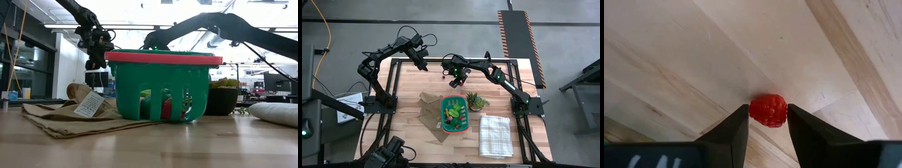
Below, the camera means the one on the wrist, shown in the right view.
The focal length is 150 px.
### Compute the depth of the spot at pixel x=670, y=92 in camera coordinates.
Somewhere near 114 mm.

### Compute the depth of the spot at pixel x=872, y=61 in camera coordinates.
Somewhere near 95 mm.

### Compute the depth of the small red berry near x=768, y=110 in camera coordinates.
Somewhere near 103 mm.

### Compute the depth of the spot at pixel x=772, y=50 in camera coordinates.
Somewhere near 92 mm.

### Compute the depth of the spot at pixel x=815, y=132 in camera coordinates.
Somewhere near 65 mm.

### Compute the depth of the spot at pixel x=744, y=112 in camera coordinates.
Somewhere near 89 mm.

